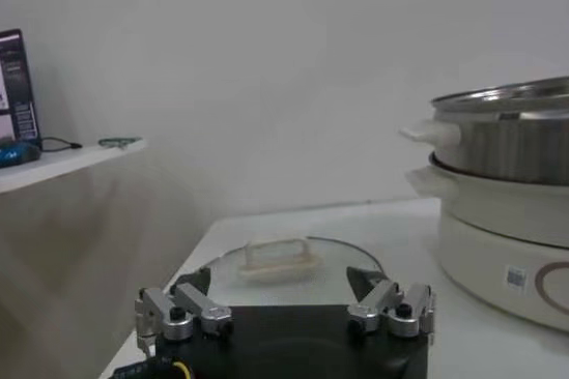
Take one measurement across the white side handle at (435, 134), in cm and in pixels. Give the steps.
Actual span: about 6.0 cm
Edges: (401, 134), (460, 134)
Span in pixels = 460 - 401 = 59 px
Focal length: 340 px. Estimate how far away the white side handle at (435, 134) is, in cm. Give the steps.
Depth = focal length * actual span / span in pixels = 340 * 6.0 / 59 = 34.6 cm
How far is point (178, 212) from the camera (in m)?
0.828
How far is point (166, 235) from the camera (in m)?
0.850
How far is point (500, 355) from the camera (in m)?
0.309
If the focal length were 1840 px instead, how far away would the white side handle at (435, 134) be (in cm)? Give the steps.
Depth = focal length * actual span / span in pixels = 1840 * 6.0 / 59 = 187.1 cm
